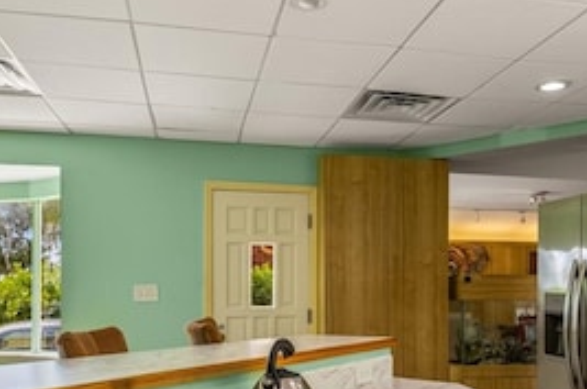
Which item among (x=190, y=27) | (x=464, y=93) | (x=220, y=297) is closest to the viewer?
(x=190, y=27)

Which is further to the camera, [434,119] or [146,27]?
[434,119]

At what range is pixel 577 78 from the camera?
11.3 ft

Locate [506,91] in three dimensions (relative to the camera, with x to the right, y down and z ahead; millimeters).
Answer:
(1245, -581, 3711)

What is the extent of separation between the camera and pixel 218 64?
3.38 meters

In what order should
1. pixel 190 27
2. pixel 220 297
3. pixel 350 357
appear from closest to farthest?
pixel 350 357 → pixel 190 27 → pixel 220 297

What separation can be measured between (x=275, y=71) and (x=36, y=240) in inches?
162

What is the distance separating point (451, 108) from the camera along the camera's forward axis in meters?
4.11

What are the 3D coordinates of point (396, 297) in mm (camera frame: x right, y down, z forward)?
(842, 846, 4974)

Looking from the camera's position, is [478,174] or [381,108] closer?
[381,108]

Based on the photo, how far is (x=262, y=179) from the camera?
5317mm

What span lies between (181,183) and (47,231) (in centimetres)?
212

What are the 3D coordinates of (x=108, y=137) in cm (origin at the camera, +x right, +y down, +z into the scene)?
(-143, -41, 517)

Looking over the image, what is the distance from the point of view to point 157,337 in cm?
502

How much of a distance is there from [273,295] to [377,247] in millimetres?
943

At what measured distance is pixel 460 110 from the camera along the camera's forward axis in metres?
4.17

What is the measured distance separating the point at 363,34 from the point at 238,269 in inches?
107

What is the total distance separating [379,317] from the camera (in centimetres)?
491

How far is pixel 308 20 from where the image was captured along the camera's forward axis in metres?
2.82

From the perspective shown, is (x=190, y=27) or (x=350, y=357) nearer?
(x=350, y=357)

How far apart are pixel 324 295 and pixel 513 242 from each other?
4393 mm

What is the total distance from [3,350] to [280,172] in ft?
11.3

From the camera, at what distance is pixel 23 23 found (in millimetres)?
2913
